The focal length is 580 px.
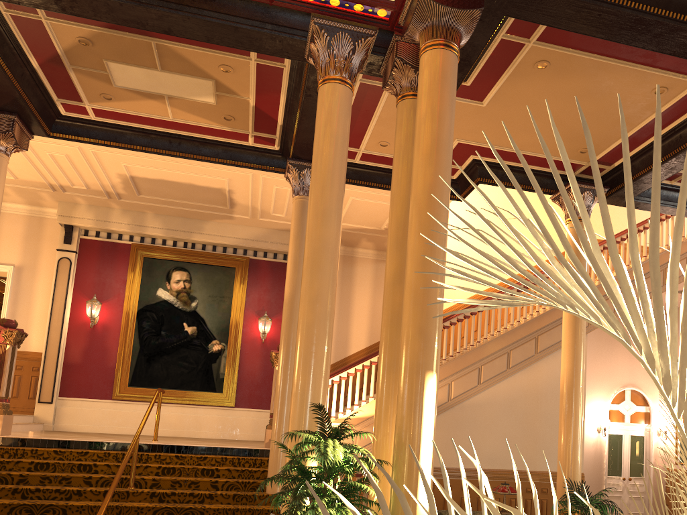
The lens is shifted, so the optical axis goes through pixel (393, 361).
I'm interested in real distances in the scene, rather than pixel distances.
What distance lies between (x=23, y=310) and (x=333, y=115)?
9970 millimetres

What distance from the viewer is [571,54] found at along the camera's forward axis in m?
6.50

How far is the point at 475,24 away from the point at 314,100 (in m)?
2.51

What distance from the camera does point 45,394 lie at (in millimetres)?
12087

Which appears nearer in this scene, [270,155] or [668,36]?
[668,36]

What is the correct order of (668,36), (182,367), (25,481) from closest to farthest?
(668,36) < (25,481) < (182,367)

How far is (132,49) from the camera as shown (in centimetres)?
685

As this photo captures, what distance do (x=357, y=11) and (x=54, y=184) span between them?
8.19 m

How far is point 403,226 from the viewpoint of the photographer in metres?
5.82

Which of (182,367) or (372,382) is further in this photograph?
(182,367)

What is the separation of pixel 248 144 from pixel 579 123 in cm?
486

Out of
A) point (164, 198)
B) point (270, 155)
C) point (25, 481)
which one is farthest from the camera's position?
point (164, 198)

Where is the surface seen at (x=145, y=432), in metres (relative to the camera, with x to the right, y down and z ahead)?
(-5.23, 1.54, 12.55)

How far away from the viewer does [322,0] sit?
5.85 m

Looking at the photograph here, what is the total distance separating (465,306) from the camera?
14906mm

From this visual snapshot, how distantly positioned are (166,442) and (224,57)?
5944mm

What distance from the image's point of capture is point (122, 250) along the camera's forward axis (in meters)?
12.8

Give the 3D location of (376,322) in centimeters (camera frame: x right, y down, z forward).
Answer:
(-34, -94, 1430)

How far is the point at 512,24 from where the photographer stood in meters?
6.07

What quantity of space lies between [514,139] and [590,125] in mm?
1046

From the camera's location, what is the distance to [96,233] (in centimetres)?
1276

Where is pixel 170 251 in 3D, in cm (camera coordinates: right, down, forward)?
(-491, -246, 1301)

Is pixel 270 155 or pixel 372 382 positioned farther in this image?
pixel 372 382
